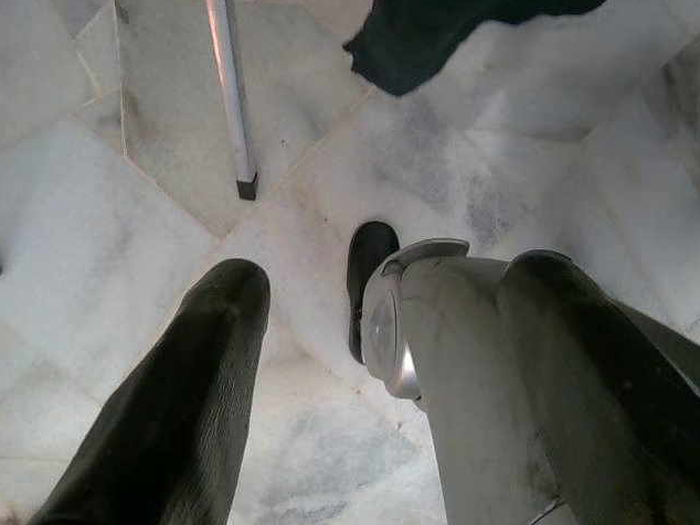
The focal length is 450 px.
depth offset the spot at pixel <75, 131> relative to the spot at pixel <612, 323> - 500 millimetres
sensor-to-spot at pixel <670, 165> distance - 601 millimetres
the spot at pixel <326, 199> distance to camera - 589 millimetres
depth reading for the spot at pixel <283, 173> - 585 millimetres
